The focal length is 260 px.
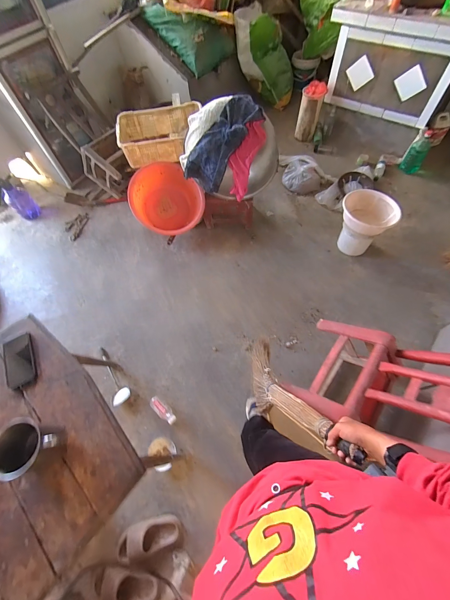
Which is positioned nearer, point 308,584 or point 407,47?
point 308,584

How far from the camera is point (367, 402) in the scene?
1004 mm

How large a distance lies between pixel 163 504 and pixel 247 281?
116.9cm

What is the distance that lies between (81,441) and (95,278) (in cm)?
120.3

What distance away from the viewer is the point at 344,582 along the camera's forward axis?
0.18 metres

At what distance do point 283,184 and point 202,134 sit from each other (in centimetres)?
80.3

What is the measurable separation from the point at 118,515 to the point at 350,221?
5.790 ft

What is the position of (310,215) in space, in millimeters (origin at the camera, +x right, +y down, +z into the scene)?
(597, -590, 1785)

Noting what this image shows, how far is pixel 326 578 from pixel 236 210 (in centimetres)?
161.2

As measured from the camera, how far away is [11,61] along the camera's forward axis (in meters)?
1.39

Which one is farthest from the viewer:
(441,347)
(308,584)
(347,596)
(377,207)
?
(377,207)

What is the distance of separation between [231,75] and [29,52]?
57.05 inches

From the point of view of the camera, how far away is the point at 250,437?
90.8 centimetres

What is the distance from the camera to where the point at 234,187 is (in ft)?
4.74

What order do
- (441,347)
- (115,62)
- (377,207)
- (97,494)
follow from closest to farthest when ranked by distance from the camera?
1. (97,494)
2. (441,347)
3. (377,207)
4. (115,62)

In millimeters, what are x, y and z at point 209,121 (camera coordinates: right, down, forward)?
(-80, -949, 1368)

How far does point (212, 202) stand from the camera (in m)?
1.59

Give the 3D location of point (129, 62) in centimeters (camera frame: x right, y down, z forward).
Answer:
(-74.5, -184.3, 200.1)

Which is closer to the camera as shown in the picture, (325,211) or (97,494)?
(97,494)

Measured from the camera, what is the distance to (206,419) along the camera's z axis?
1241 millimetres

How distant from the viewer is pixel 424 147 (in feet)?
5.85

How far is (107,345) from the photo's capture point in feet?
4.78

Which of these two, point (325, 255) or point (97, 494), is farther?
point (325, 255)
